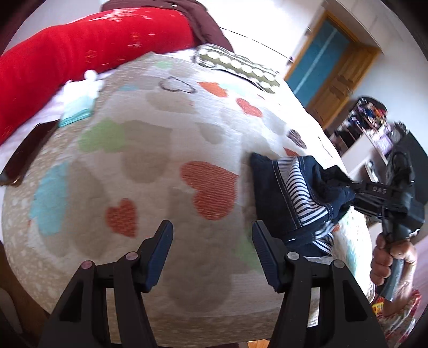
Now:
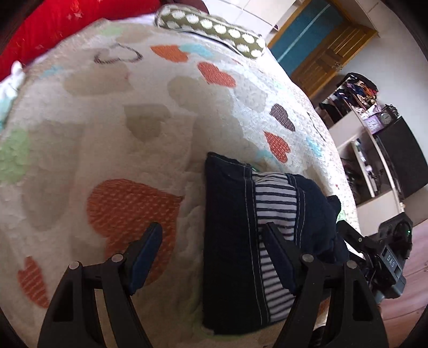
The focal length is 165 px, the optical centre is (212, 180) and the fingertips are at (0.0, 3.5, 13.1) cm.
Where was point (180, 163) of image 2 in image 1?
[235, 158]
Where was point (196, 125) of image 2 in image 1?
[242, 139]
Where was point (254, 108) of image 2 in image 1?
[276, 132]
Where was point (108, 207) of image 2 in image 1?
[195, 174]
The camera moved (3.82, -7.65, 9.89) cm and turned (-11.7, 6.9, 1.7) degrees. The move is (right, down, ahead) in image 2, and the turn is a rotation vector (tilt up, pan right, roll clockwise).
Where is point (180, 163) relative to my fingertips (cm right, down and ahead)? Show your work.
Same point in image 1: (235, 158)
Lens distortion: small
Corrected for the turn = (235, 158) rotated by (11.7, -6.9, -1.7) degrees = (214, 122)
Shift in y = 122 - 163 = -41 px
Pixels from centre = 122 - 180 = -58 px
Depth = (focal length · move down - pixels from centre · move ahead) / shift = (165 · (-7.65) - (-58) · 9.89) / (-41) = (-1262.25 - (-573.62)) / (-41) = -688.63 / (-41) = 16.8 cm
Right of the camera = (x - centre x) · depth / focal length = (180 - 212) · 16.8 / 165 = -3.3 cm
Down from the camera = (y - centre y) · depth / focal length = (163 - 180) · 16.8 / 165 = -1.7 cm
Offset = (right, down, depth) - fingertips = (-3.3, -1.7, 16.8) - (0.0, 3.5, 13.1) = (-3.3, -5.2, 3.7) cm
Is that point where the fingertips would close? no
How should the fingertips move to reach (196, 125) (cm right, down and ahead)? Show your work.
Same point in image 1: (242, 139)
Lens distortion: too large to triangulate
Depth by eye ≈ 20.3 cm
Right of the camera ≈ -2.0 cm
Down from the camera ≈ -7.1 cm
Offset = (right, down, depth) - fingertips = (-2.0, -7.1, 20.3) - (0.0, 3.5, 13.1) = (-2.0, -10.6, 7.2) cm
Is that point where the fingertips would close? no
